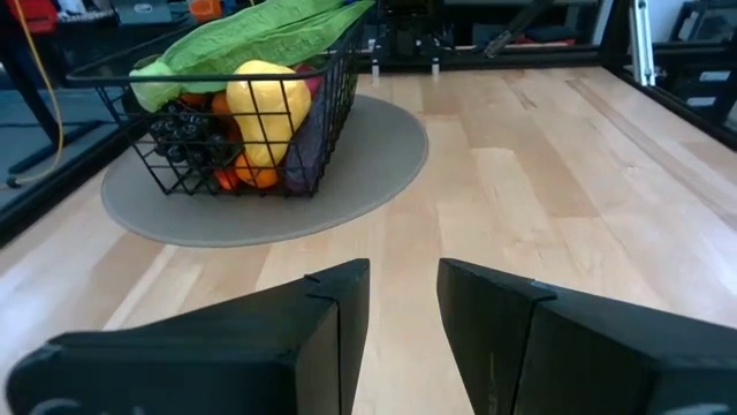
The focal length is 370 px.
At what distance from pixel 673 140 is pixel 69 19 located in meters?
2.54

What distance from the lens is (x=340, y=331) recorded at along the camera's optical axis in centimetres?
6.6

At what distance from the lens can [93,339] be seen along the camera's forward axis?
1.60 inches

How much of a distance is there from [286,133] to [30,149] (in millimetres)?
3054

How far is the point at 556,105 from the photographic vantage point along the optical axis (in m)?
0.59

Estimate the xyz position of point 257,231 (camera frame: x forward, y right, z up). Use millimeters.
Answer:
(357, -110, -21)

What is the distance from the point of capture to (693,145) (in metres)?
0.46

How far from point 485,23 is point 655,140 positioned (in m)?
0.75

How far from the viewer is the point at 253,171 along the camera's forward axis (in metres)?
0.39

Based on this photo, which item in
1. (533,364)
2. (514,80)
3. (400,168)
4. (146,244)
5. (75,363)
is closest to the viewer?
(75,363)

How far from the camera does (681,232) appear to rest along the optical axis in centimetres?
33.0

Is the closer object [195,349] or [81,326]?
[195,349]

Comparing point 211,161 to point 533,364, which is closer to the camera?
point 533,364

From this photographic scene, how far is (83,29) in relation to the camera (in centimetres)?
190.2

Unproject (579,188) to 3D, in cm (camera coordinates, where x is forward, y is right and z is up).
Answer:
(39.4, 22.1, 2.2)

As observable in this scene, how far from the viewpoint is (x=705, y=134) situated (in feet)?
1.59

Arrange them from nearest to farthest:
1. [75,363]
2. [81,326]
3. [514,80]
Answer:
[75,363], [81,326], [514,80]

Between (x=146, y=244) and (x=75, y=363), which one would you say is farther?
(x=146, y=244)

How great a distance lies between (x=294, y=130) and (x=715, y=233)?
394 millimetres

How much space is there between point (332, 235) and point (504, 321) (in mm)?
285

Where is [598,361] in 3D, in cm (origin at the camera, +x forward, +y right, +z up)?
(4.8, 3.0, -2.0)

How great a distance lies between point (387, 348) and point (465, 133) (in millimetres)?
355

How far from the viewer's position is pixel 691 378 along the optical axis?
0.128 feet
